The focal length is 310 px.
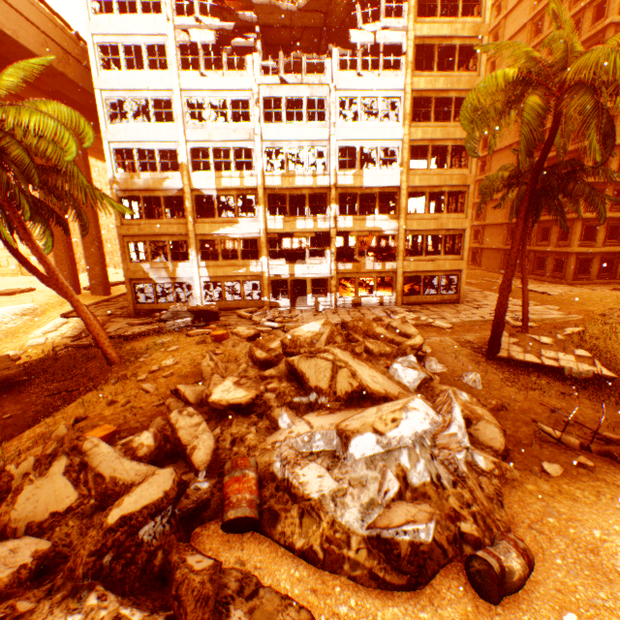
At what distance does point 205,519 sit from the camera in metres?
4.73

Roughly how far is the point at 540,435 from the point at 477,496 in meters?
3.67

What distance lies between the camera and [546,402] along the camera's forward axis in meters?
9.45

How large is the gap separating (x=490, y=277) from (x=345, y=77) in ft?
88.5

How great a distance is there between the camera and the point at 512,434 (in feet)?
26.2

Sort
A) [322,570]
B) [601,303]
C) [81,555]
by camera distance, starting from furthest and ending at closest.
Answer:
1. [601,303]
2. [322,570]
3. [81,555]

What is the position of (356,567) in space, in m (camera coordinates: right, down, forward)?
(0.62, 3.44, 4.14)

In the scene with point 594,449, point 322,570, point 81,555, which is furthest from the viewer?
point 594,449

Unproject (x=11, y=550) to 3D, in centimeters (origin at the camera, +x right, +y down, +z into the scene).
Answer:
(-340, 274, 353)

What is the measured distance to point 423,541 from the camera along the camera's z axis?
3.90 metres

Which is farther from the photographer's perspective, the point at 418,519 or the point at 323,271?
the point at 323,271

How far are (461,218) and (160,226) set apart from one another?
21.7m

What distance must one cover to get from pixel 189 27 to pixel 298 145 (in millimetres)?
9433

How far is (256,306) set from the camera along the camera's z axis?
77.0 ft

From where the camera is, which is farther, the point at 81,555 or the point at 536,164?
the point at 536,164

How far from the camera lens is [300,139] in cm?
2089

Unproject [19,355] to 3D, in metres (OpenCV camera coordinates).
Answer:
(-16.66, 2.59, 17.80)

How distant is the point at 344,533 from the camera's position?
436 centimetres

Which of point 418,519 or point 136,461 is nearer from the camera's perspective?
point 418,519

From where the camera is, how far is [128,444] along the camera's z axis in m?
5.19

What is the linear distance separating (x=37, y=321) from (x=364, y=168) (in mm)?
31833

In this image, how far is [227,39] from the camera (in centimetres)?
2023

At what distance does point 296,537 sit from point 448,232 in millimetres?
23043
